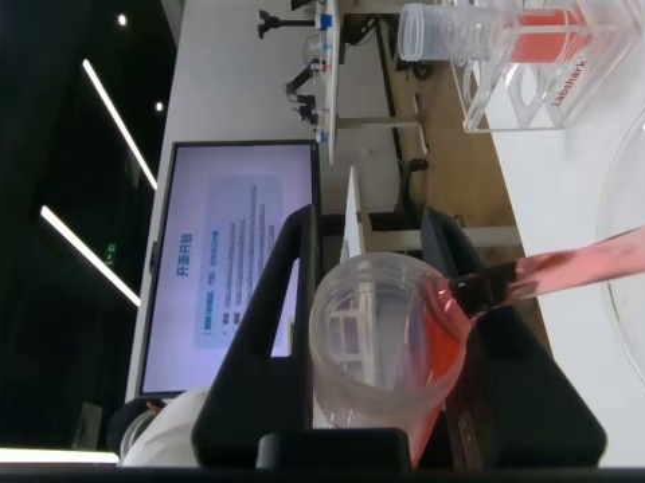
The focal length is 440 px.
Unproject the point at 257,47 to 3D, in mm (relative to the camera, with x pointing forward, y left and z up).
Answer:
(4261, 637, 1909)

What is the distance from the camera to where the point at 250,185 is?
3.298 metres

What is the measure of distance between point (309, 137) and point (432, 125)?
1.252 metres

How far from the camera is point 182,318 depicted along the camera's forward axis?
2.850 meters

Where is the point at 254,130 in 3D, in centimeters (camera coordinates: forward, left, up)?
(387.0, 59.9, 98.6)

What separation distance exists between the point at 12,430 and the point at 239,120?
3115mm

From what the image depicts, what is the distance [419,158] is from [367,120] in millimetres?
471

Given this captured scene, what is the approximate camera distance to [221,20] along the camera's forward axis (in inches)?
173.55

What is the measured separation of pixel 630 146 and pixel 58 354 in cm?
451.1

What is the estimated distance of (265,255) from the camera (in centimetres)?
306.0

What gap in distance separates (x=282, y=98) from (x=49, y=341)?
116.87 inches

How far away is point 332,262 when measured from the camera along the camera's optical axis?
326.4 cm

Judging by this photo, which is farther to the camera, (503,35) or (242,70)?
(242,70)

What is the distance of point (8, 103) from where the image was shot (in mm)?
3510

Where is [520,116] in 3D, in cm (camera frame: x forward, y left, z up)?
(30.1, -14.0, 8.8)

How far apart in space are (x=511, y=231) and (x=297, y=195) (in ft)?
6.112

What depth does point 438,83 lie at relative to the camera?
9.201 ft

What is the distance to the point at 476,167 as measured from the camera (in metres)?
2.245

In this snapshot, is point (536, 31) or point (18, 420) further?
point (18, 420)

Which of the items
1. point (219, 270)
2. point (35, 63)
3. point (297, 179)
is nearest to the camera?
point (219, 270)

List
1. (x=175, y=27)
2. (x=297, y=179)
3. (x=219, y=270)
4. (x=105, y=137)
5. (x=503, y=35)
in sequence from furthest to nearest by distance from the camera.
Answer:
1. (x=175, y=27)
2. (x=105, y=137)
3. (x=297, y=179)
4. (x=219, y=270)
5. (x=503, y=35)

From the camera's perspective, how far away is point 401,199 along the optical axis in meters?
3.257

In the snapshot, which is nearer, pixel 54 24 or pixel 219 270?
pixel 219 270
